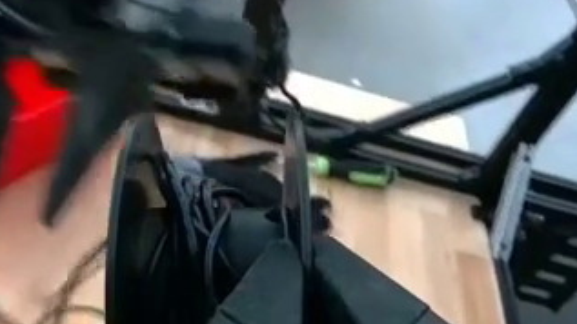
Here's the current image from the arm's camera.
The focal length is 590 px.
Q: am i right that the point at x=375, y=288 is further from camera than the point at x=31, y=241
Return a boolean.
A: false
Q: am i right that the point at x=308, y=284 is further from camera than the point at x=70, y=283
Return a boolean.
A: false
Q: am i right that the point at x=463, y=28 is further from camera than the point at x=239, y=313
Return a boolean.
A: true
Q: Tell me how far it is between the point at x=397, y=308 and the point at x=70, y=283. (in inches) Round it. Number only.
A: 23
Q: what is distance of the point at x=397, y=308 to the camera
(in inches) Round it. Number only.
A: 3
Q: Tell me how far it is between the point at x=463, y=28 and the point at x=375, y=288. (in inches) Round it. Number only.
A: 120
